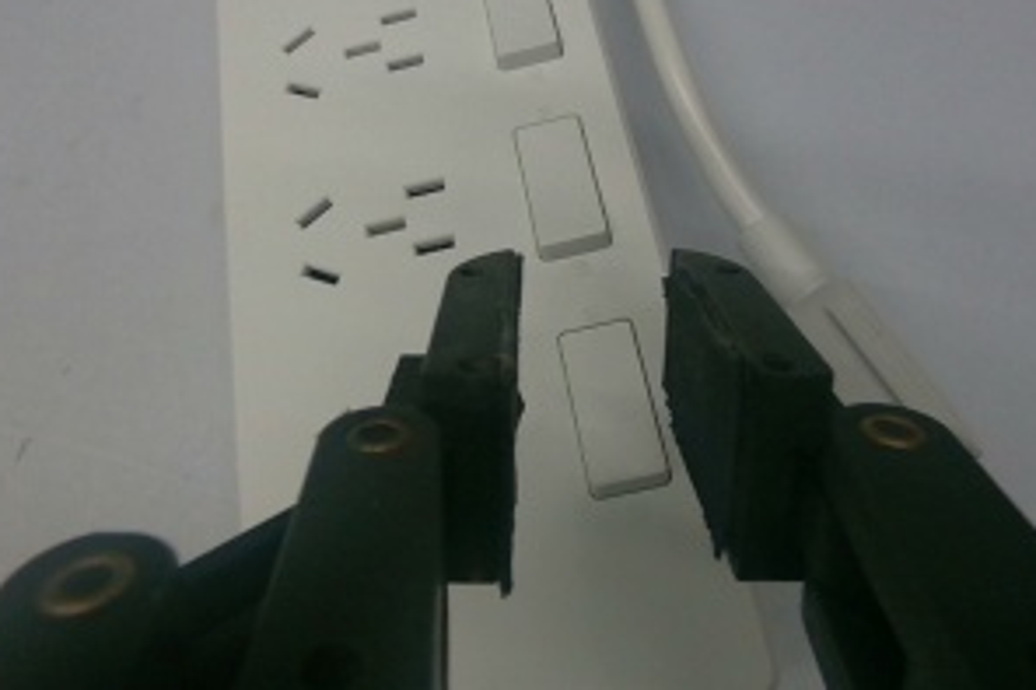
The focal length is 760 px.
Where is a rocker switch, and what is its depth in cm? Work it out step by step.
Pixel: (614, 408)
Endpoints: (595, 324), (632, 491)
Size in the image = √((632 − 595)² + (491 − 324)²) = 171 px
Real size ≈ 2.9 cm
Depth = focal length × real size / size in the image = 760 × 2.9 / 171 = 12.9 cm
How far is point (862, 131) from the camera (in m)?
0.172
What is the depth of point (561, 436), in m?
0.132
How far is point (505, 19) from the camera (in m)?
0.164
